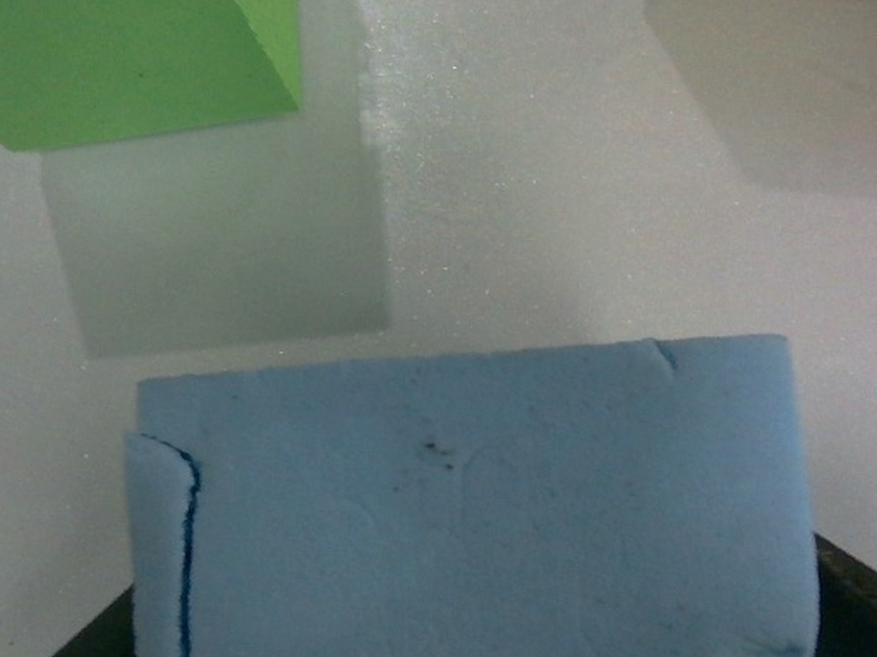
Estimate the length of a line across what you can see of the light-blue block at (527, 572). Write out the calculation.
Actual size ~ 6.3 cm
Opposite edges: (135, 594), (814, 556)
Size in pixels = sqrt((814 - 135)**2 + (594 - 556)**2) = 680 px
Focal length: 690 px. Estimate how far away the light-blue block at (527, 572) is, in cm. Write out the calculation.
Depth = focal length * actual size / size in pixels = 690 * 6.3 / 680 = 6.4 cm
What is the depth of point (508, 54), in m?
0.135
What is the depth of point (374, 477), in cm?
6.3
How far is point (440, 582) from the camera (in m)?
0.061
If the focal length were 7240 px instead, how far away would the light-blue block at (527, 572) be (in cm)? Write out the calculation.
Depth = focal length * actual size / size in pixels = 7240 * 6.3 / 680 = 67.1 cm
